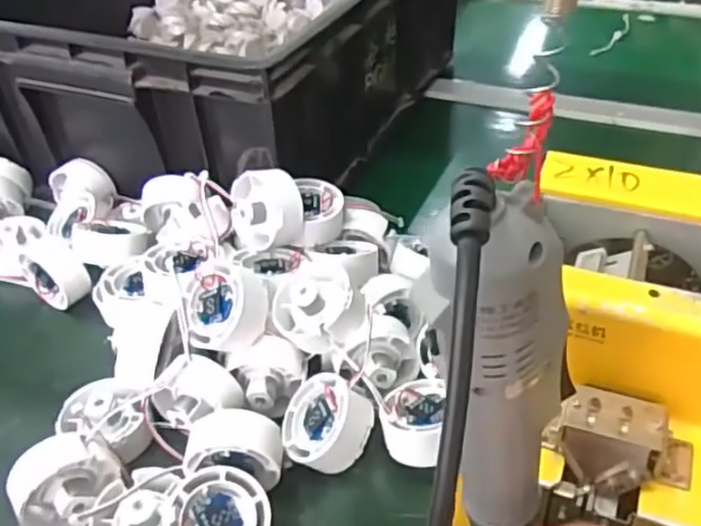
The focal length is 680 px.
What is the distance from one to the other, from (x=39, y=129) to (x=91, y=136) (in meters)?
0.042

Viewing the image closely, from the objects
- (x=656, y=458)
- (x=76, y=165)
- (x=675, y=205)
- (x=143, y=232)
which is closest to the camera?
(x=656, y=458)

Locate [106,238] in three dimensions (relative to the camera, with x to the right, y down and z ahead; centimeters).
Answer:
(-18.9, -1.9, 53.5)

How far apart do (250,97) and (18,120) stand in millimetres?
253

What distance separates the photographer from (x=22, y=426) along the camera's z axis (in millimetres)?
444

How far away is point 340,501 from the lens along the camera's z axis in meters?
0.383

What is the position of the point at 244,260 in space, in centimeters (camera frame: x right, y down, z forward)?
(-7.2, -0.1, 46.9)

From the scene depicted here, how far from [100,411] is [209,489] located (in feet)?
0.339

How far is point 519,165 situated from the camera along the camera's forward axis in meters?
0.176

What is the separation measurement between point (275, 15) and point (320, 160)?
12.57 inches

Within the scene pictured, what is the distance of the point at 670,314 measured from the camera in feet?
0.963

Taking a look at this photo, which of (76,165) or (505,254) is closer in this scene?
(505,254)

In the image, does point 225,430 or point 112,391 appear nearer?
point 225,430

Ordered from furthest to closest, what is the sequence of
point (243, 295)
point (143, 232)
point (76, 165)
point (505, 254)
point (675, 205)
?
point (76, 165) > point (143, 232) > point (243, 295) > point (675, 205) > point (505, 254)

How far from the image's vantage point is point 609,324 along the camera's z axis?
30.4 centimetres

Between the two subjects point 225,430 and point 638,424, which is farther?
point 225,430

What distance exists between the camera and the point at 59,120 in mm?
607

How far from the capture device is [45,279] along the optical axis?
53.3cm

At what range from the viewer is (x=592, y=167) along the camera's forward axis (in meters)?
0.377

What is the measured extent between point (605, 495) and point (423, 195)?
579 mm

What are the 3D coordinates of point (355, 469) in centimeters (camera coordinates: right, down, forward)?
(0.4, 12.3, 40.0)

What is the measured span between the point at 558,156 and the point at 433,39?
0.465 meters

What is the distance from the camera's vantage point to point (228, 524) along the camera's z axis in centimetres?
35.9
